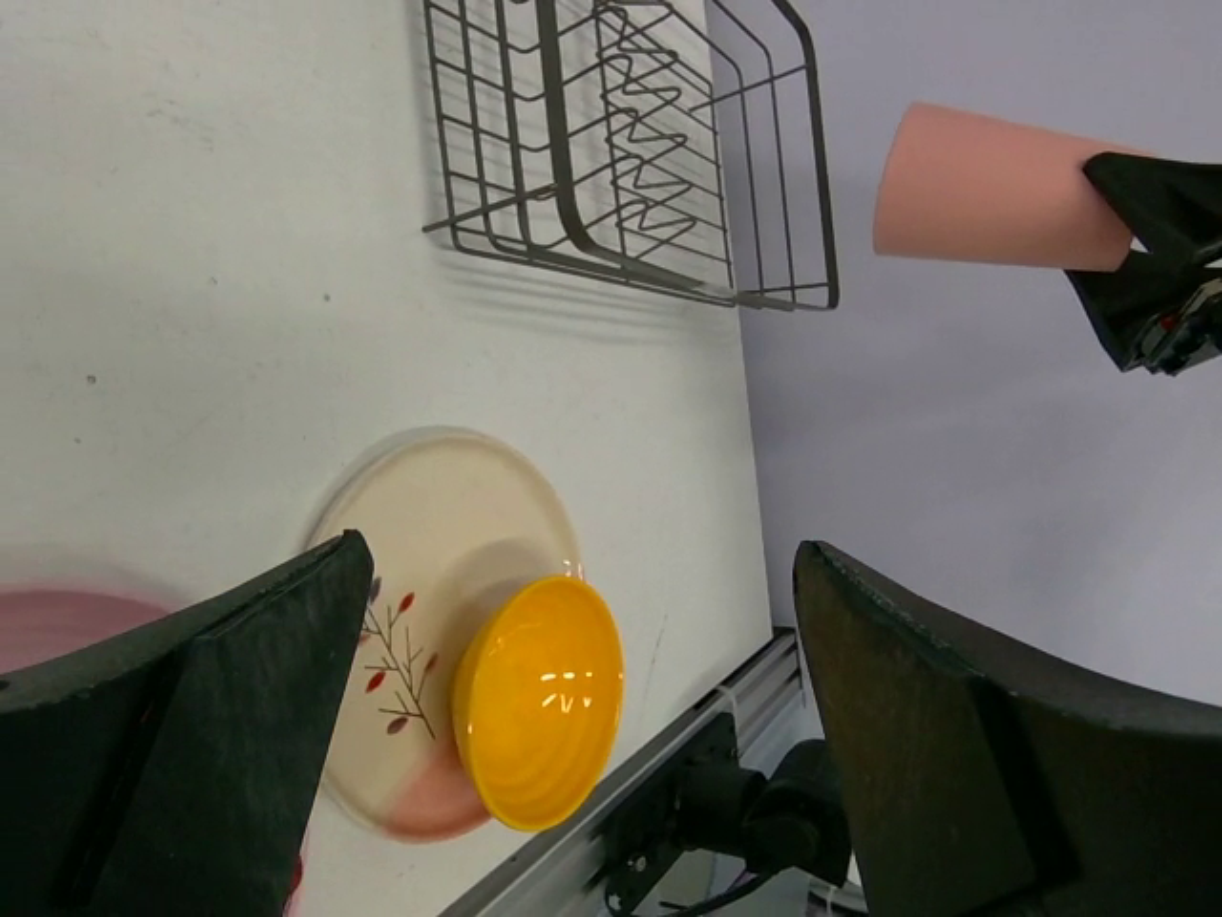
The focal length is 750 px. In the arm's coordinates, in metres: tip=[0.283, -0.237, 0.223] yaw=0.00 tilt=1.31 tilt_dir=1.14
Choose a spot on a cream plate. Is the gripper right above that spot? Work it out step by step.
Cream plate: pixel (461, 520)
Spot straight below the gripper: (91, 569)
Offset right in the picture ≈ 0.175 m
Offset up in the picture ≈ 0.035 m
Picture right, in the arm's axes = (cos(yaw), sin(yaw)) = (cos(0.00), sin(0.00)) = (1.000, 0.000)
Picture up, in the arm's axes = (-sin(yaw), cos(yaw)) = (0.000, 1.000)
Move = offset right · picture right + offset up · picture up = 0.175 · (1.000, 0.000) + 0.035 · (0.000, 1.000) = (0.175, 0.035) m
Target = tip + move = (0.283, -0.237) + (0.175, 0.035) = (0.458, -0.202) m
Length of the move = √(0.175² + 0.035²) = 0.178 m
Lined up (within 0.02 m)? 0.178 ≥ 0.02, so no
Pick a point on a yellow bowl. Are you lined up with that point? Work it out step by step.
Yellow bowl: pixel (537, 698)
Spot straight below the gripper: (91, 569)
Offset right in the picture ≈ 0.217 m
Offset up in the picture ≈ -0.060 m
Picture right, in the arm's axes = (cos(yaw), sin(yaw)) = (cos(0.00), sin(0.00)) = (1.000, 0.000)
Picture up, in the arm's axes = (-sin(yaw), cos(yaw)) = (0.000, 1.000)
Move = offset right · picture right + offset up · picture up = 0.217 · (1.000, 0.000) + (-0.060) · (0.000, 1.000) = (0.217, -0.060) m
Target = tip + move = (0.283, -0.237) + (0.217, -0.060) = (0.500, -0.297) m
Length of the move = √(0.217² + (-0.060)²) = 0.225 m
Lined up (within 0.02 m)? 0.225 ≥ 0.02, so no
